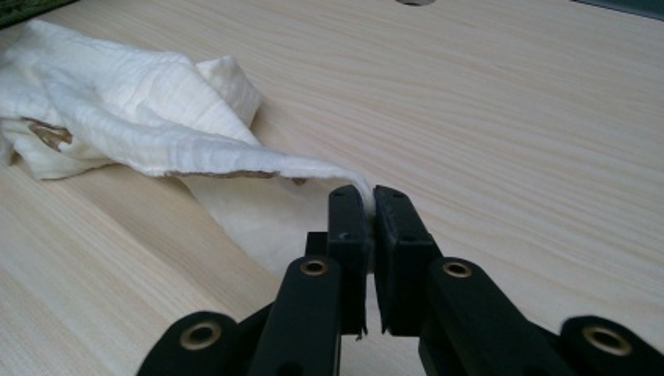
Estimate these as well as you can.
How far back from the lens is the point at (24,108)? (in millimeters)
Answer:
204 mm.
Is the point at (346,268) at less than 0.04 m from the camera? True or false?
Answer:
False.
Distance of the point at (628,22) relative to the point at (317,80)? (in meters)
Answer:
0.319 m.
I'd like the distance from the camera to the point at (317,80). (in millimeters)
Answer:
275 mm.
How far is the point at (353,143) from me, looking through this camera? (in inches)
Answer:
9.1 in.
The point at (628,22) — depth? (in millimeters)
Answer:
334 mm.
